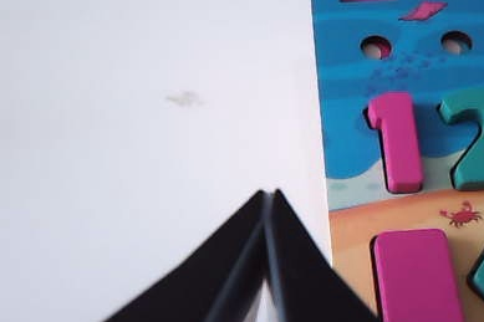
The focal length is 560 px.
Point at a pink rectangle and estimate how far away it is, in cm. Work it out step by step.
Location: (417, 284)
Edges: (379, 290), (455, 281)
Size in the image = √((455 - 379)² + (290 - 281)²) = 77 px
Real size ≈ 2.3 cm
Distance from the camera = focal length · real size / size in the image = 560 · 2.3 / 77 = 16.7 cm
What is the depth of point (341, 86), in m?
0.216
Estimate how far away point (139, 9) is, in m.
0.345
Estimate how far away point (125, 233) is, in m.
0.223
